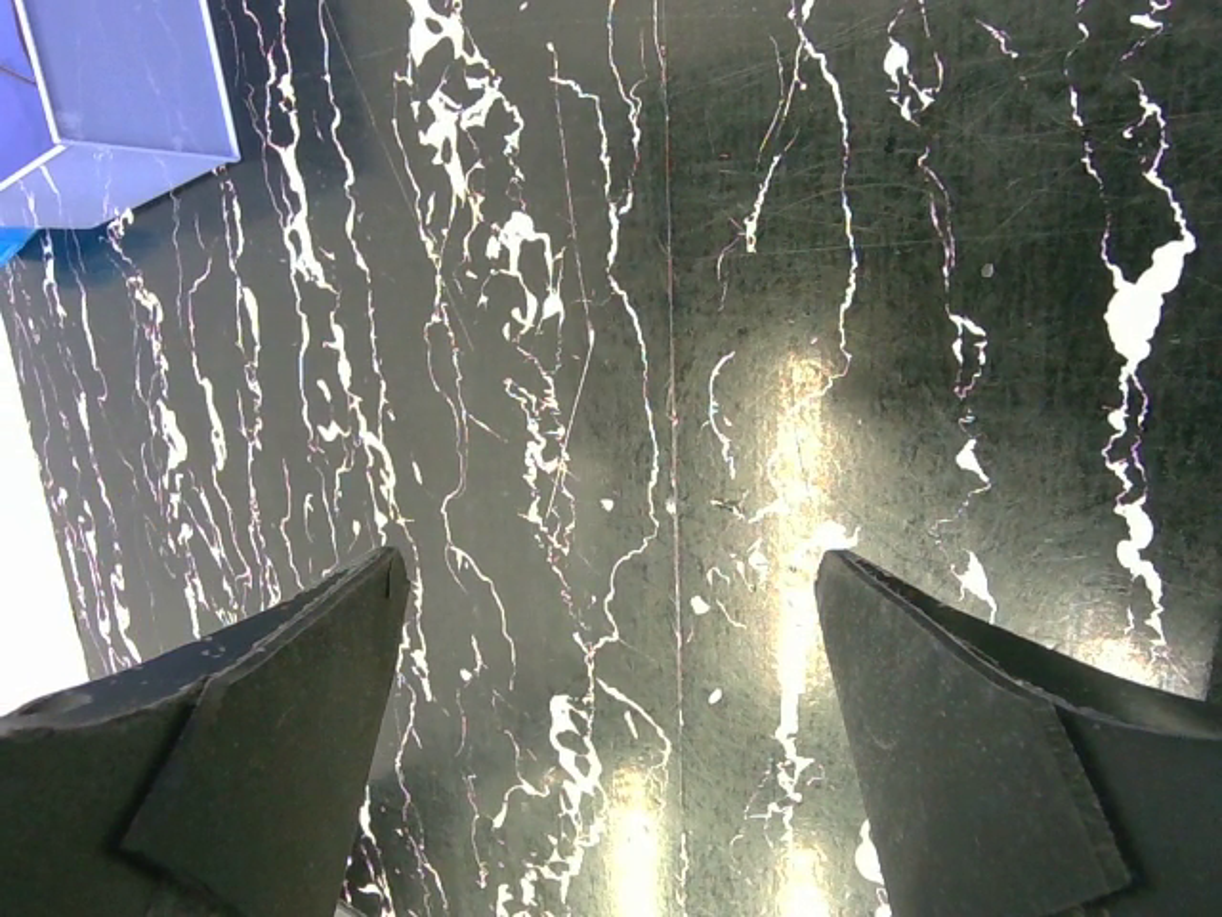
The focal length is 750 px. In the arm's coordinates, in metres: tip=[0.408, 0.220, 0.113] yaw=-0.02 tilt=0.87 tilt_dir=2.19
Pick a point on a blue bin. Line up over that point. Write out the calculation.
Blue bin: at (117, 115)
Going straight down, the gripper lands at: (800, 473)
Error right in the picture ≈ -0.277 m
Error up in the picture ≈ 0.131 m
Picture right, in the arm's axes = (cos(yaw), sin(yaw)) = (cos(-0.02), sin(-0.02)) = (1.000, -0.020)
Picture up, in the arm's axes = (-sin(yaw), cos(yaw)) = (0.020, 1.000)
Move = error right · picture right + error up · picture up = -0.277 · (1.000, -0.020) + 0.131 · (0.020, 1.000) = (-0.274, 0.137) m
New position = tip + move = (0.408, 0.220) + (-0.274, 0.137) = (0.134, 0.357) m
Length of the move = √((-0.274)² + 0.137²) = 0.306 m
Already lined up (within 0.02 m)? 0.306 ≥ 0.02, so no
